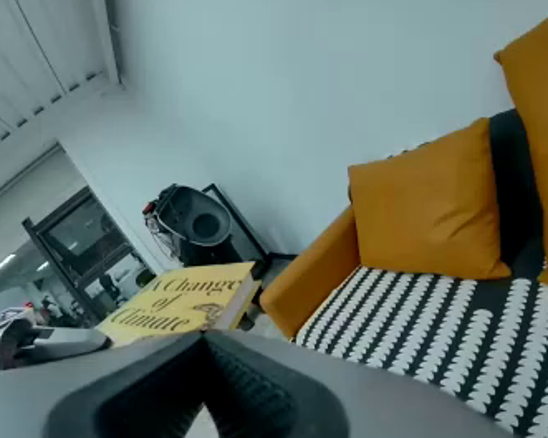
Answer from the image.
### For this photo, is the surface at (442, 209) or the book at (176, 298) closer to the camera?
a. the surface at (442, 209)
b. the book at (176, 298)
b

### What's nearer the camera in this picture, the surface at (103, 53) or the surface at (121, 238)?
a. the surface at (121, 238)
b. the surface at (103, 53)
b

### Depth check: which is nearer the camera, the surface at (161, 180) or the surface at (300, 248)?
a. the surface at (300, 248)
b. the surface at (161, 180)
a

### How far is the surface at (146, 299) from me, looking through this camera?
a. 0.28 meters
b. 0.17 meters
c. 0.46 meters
a

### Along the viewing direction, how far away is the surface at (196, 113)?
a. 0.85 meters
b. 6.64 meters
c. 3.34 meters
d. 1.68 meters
d

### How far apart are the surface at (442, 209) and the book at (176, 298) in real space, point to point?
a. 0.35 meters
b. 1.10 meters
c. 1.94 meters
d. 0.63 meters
d

